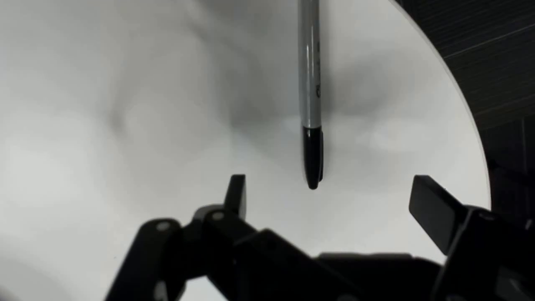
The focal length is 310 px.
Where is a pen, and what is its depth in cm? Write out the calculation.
Position in the image: (314, 144)
Edges: (299, 94), (320, 94)
Apparent size = 320 - 299 = 21 px
True size ≈ 1.3 cm
Distance from the camera = focal length × true size / apparent size = 310 × 1.3 / 21 = 19.2 cm
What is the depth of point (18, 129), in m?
0.22
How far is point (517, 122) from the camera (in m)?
0.99
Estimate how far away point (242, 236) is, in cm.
9.9
